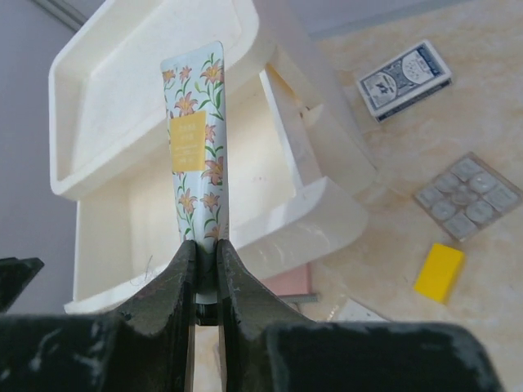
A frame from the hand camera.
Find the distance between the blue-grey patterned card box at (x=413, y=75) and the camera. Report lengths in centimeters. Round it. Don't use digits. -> forty-one centimetres
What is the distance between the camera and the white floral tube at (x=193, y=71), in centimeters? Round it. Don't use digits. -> fourteen centimetres
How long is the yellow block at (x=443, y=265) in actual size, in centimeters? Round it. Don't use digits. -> five centimetres
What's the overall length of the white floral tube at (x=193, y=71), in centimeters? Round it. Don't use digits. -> eight centimetres
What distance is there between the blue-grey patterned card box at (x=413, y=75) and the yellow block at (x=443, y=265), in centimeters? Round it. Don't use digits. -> twenty-three centimetres
